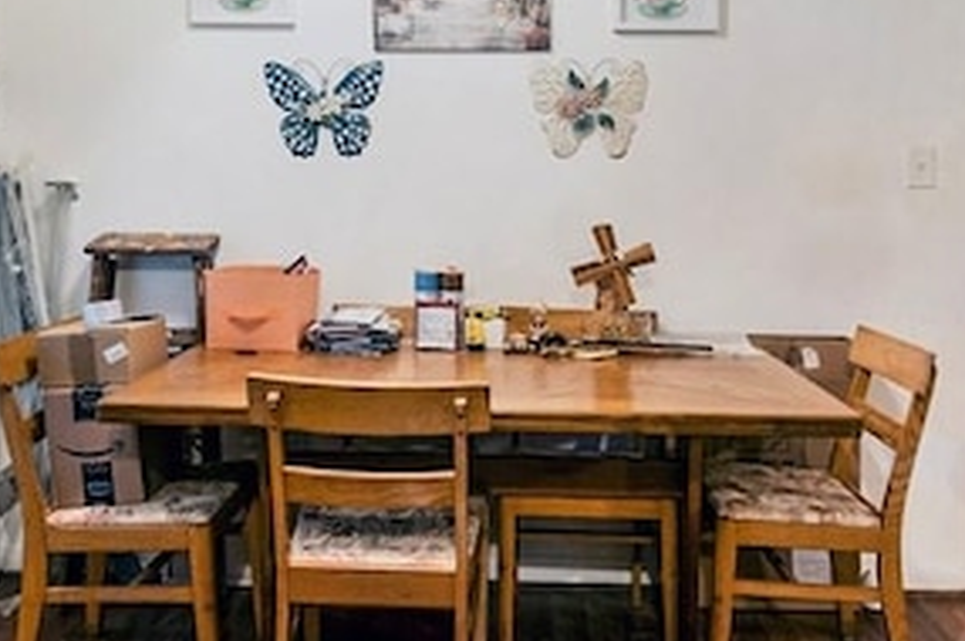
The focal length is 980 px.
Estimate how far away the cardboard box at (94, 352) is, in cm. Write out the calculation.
Opposite edges: (37, 356), (169, 350)
Real size: about 33.5 cm
Size in the image = sqrt((169 - 37)^2 + (356 - 350)^2) = 132 px
Distance from the camera = focal length * real size / size in the image = 980 * 33.5 / 132 = 248.7 cm
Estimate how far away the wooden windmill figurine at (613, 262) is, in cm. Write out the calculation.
Opposite edges: (641, 242), (608, 313)
Real size: about 22.8 cm
Size in the image = sqrt((641 - 608)^2 + (313 - 242)^2) = 78 px
Distance from the camera = focal length * real size / size in the image = 980 * 22.8 / 78 = 286.5 cm
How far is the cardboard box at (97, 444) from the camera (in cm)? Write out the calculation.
Opposite edges: (94, 387), (94, 506)
Real size: about 29.9 cm
Size in the image = 506 - 387 = 119 px
Distance from the camera = focal length * real size / size in the image = 980 * 29.9 / 119 = 246.2 cm
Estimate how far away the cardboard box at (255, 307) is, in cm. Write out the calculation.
Opposite edges: (203, 307), (320, 307)
Real size: about 32.7 cm
Size in the image = 320 - 203 = 117 px
Distance from the camera = focal length * real size / size in the image = 980 * 32.7 / 117 = 273.9 cm
